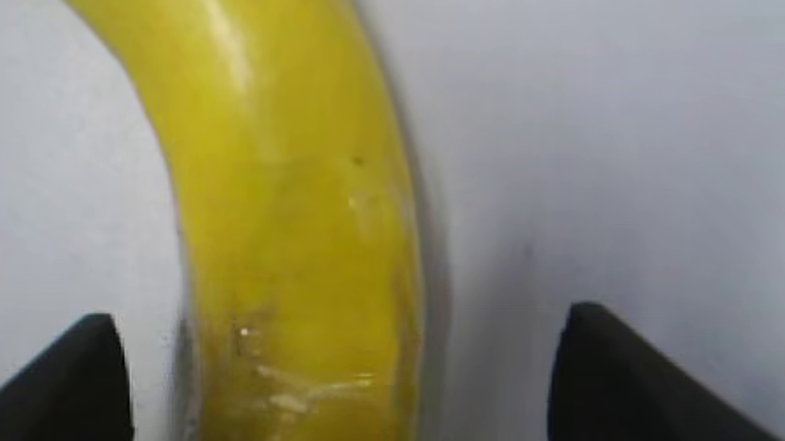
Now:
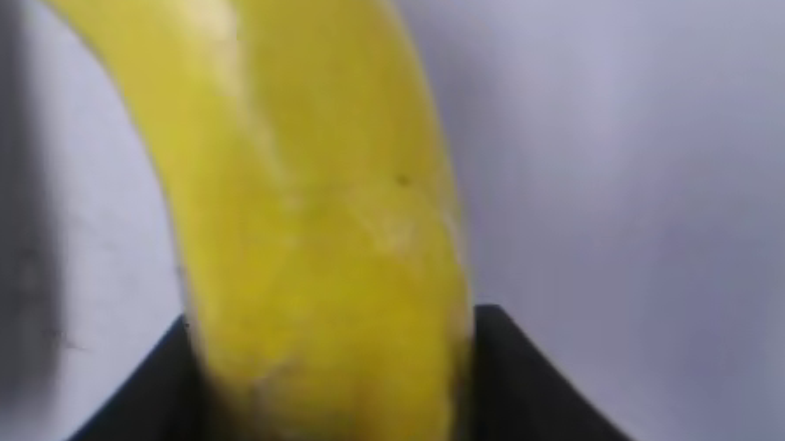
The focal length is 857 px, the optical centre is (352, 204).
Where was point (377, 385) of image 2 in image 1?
moved
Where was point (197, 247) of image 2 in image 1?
moved
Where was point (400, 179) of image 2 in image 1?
moved
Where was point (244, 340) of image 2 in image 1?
moved
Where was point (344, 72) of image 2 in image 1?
moved
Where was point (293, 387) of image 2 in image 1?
moved
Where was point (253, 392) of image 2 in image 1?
moved
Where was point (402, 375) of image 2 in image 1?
moved
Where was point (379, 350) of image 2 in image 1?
moved
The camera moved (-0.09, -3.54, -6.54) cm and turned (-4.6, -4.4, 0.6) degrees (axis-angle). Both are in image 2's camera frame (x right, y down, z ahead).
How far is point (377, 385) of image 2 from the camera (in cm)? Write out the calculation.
Match in image 1: it moved, so can't triangulate
Estimated depth ≈ 9.2 cm
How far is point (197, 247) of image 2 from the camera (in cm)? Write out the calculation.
Match in image 1: it moved, so can't triangulate
Estimated depth ≈ 9.4 cm
